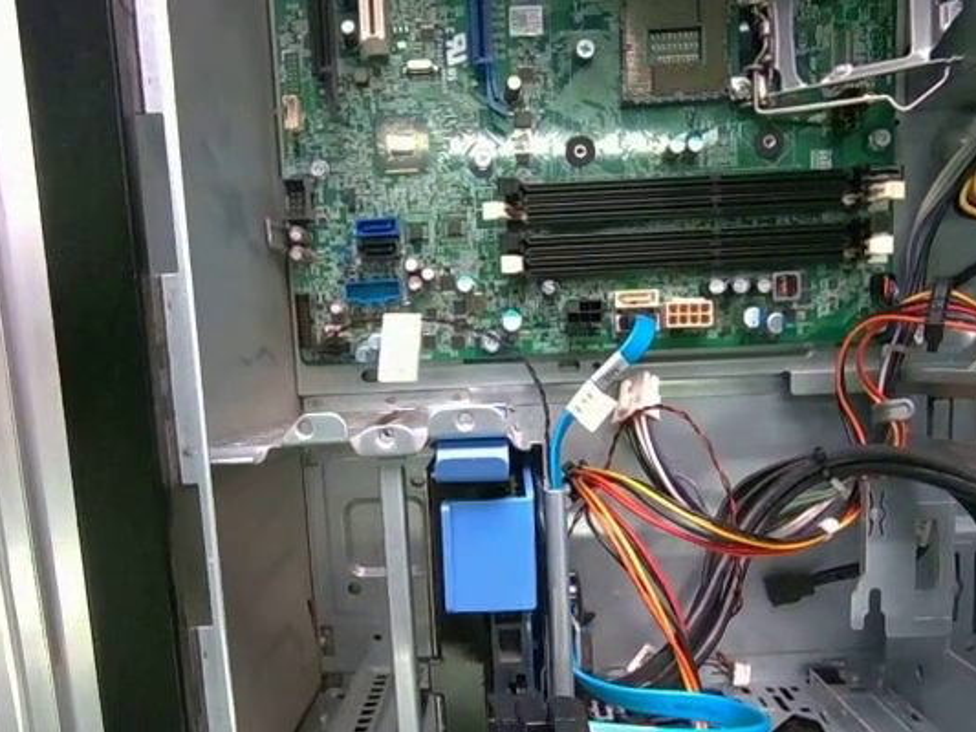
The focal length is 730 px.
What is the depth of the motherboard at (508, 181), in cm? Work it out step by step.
Actual span ~ 23.5 cm
Edge pixels: (284, 181), (892, 181)
Span in the image = 892 - 284 = 608 px
Distance = focal length * actual span / span in the image = 730 * 23.5 / 608 = 28.2 cm
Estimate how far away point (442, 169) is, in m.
0.293
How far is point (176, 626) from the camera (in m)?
0.155
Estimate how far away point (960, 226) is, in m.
0.299
